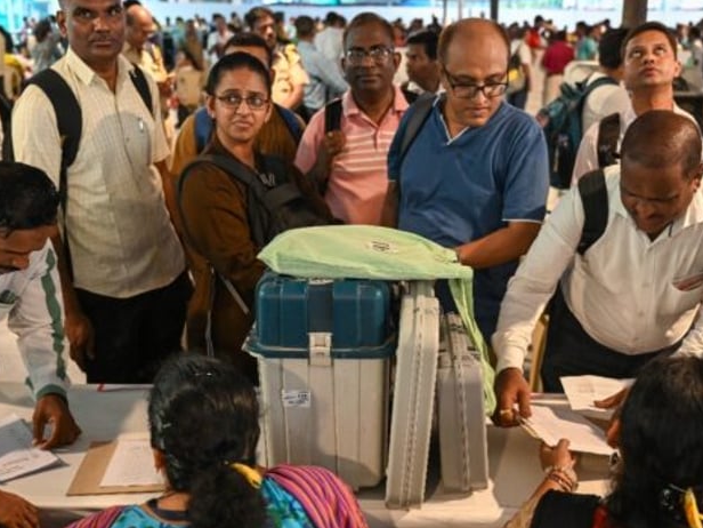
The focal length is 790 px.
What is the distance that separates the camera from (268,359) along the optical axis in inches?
51.1

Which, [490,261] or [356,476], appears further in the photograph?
[490,261]

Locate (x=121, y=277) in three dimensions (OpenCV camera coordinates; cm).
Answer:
(-62, 4, 217)

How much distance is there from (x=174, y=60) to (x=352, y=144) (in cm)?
925

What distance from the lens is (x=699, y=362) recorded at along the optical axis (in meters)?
1.00

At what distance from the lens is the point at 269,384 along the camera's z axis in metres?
1.32

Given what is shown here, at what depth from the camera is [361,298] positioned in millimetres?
1281

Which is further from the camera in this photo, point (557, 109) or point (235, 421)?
point (557, 109)

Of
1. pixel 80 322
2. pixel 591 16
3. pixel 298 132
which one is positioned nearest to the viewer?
pixel 80 322

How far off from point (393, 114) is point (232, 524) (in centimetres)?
168

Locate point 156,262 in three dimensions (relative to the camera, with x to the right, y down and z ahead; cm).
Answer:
(-55, 0, 224)

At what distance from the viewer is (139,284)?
2.21 m

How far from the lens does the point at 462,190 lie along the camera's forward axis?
189cm

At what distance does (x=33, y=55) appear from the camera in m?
8.80

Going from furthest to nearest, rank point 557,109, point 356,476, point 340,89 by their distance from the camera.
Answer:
1. point 340,89
2. point 557,109
3. point 356,476

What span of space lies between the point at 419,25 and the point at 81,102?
35.5 ft

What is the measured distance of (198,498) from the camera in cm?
97

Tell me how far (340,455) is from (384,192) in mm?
1133

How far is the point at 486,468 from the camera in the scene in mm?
1404

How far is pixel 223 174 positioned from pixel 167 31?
37.9 feet

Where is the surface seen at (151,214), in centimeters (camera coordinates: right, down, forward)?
(-55, -14, 220)

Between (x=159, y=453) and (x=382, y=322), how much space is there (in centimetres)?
42

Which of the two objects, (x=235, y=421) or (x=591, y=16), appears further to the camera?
(x=591, y=16)
